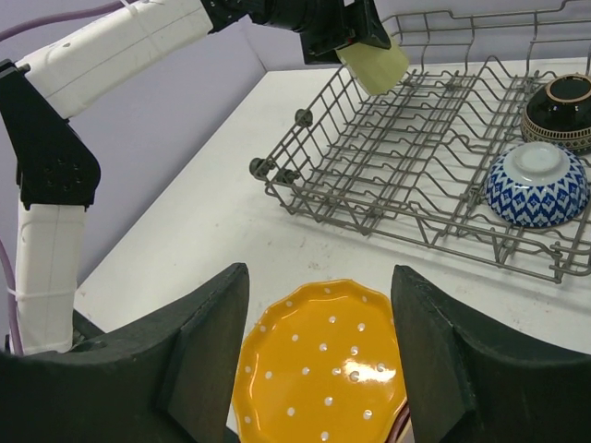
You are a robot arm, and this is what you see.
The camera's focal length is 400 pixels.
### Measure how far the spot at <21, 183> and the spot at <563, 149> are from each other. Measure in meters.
0.568 meters

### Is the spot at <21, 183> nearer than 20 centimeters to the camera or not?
no

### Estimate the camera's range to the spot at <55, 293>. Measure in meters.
0.448 meters

